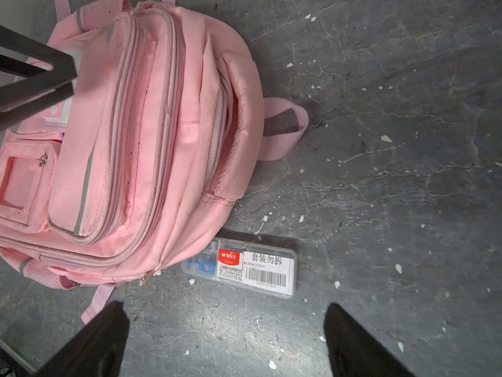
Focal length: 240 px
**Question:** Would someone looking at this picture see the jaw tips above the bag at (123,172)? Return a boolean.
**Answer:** False.

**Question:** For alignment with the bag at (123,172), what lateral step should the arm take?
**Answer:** Roughly 8.9 cm left.

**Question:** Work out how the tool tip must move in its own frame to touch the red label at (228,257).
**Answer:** Shift 0.6 cm right, 9.5 cm down and 12.4 cm forward.

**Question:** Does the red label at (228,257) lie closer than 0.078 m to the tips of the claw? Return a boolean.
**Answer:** False

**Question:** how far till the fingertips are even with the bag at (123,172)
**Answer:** The bag at (123,172): 13.1 cm.

